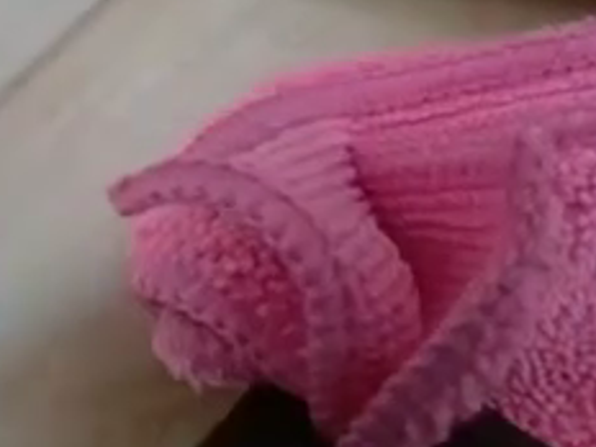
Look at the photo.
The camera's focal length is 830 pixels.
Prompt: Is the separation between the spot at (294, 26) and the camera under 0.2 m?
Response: yes

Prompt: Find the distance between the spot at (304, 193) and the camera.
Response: 0.088 m

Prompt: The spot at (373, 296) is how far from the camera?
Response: 0.087 m

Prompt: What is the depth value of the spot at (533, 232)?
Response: 0.092 m

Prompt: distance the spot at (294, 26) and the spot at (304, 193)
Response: 0.020 m

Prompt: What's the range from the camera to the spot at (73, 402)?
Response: 0.082 m

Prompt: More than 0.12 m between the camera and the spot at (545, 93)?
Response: no

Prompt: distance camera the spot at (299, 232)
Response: 0.086 m

